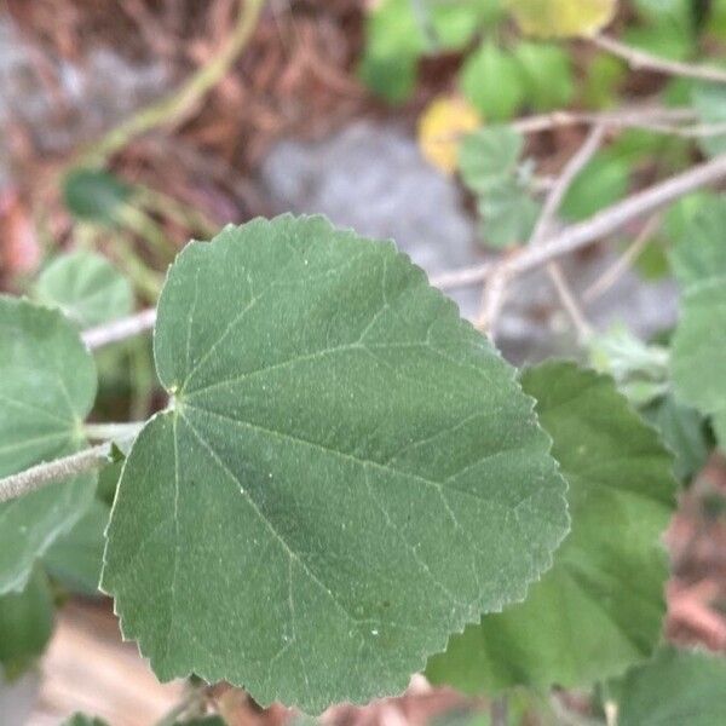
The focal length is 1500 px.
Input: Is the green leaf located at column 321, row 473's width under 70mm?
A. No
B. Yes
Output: B.
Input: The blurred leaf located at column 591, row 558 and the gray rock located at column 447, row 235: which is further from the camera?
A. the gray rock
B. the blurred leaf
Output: A.
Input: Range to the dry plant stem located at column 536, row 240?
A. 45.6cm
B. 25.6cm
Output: B.
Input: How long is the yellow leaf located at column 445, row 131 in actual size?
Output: 1.9cm
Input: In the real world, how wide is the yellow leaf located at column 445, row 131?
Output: 1.3cm
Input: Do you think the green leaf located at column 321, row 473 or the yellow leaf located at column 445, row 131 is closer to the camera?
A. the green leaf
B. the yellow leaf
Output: A.
